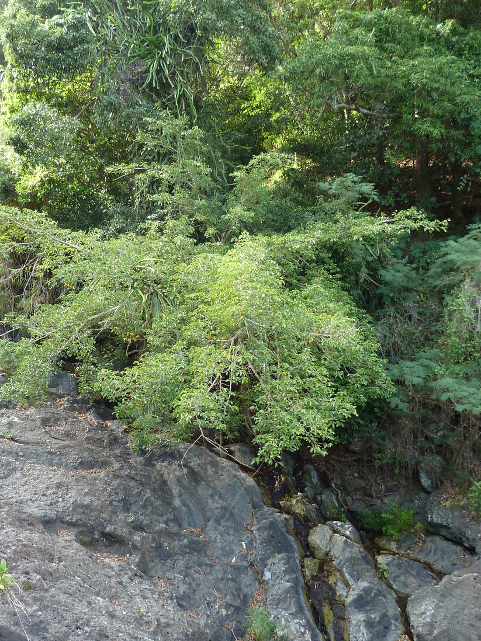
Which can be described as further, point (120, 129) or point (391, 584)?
point (120, 129)

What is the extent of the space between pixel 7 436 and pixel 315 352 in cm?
425

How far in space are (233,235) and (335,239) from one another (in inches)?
76.2

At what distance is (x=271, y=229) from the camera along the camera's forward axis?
9.65 m

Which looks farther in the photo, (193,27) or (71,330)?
(193,27)

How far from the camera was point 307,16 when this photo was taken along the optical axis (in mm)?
12795

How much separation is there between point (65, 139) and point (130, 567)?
762 centimetres

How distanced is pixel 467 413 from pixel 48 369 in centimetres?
679

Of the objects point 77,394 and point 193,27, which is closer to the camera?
point 77,394

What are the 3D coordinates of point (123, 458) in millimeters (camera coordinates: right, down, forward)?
(-1671, 1971, 7239)

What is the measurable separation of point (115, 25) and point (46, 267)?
542 cm

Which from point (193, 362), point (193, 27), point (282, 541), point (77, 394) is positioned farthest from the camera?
point (193, 27)

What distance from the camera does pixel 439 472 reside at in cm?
902

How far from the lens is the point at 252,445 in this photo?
8429 mm

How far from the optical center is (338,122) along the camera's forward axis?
41.4 feet

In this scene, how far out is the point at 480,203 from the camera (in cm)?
1261

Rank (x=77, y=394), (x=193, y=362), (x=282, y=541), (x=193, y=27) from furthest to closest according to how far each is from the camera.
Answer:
(x=193, y=27), (x=77, y=394), (x=282, y=541), (x=193, y=362)

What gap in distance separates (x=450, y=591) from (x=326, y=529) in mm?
1782

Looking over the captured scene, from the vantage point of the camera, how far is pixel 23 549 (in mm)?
5058

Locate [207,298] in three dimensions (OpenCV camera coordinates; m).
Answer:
(-0.41, -0.27, 6.32)

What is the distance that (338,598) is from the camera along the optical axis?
6.91 m

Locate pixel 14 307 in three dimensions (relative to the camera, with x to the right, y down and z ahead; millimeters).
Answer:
(-4438, -253, 9865)

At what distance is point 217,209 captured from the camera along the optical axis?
9.44 m
